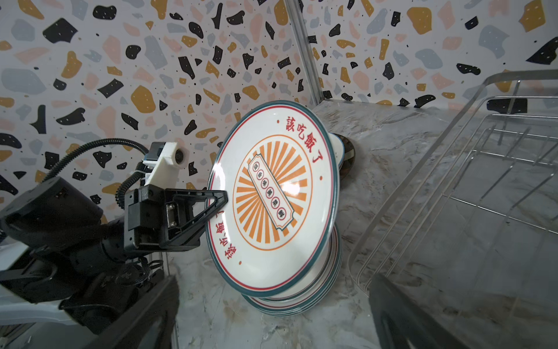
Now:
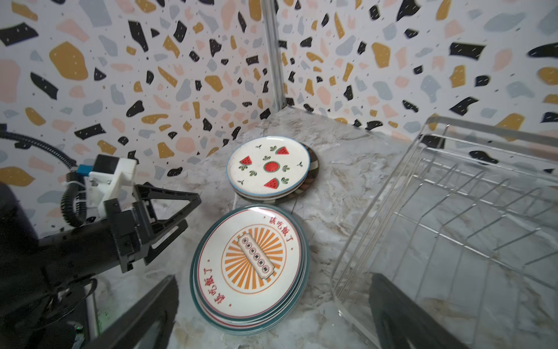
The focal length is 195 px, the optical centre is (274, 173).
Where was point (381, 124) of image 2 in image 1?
[433, 98]
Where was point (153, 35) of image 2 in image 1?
[197, 63]
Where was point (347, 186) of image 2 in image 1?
[389, 172]
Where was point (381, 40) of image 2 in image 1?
[417, 3]
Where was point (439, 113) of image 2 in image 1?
[511, 68]
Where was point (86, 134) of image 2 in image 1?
hidden
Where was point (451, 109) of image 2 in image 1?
[529, 60]
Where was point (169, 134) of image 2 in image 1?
[218, 144]
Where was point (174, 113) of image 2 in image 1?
[220, 126]
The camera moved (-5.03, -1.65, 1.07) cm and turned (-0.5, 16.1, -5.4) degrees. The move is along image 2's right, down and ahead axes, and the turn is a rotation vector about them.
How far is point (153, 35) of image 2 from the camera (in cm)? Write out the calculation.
Match in image 1: (197, 63)
Lens distortion: small, but non-square pixels can throw off triangulation
Depth ≈ 48.3 cm
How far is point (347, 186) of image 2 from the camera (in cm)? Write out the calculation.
Match in image 1: (389, 172)
Lens distortion: small
Corrected for the turn = (389, 172) rotated by (0.5, -16.1, 5.4) degrees = (324, 178)
Shift in x = 324 - 347 = -23 px
Pixels from centre = 324 - 274 = 50 px
Depth = (focal length · move right - pixels from centre · move ahead) / shift = (195 · (-5.03) - 50 · 1.07) / (-23) = (-980.85 - 53.5) / (-23) = -1034.35 / (-23) = 45.0 cm
